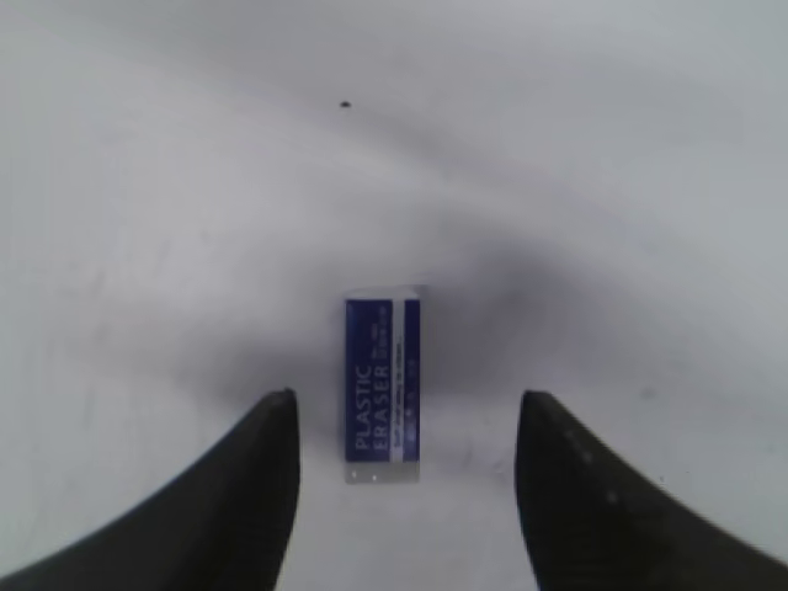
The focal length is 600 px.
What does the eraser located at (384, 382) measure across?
Edge to edge, the eraser located at (384, 382) spans 19 mm.
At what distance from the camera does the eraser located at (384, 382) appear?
From where the picture was taken, the eraser located at (384, 382) is about 155 mm away.
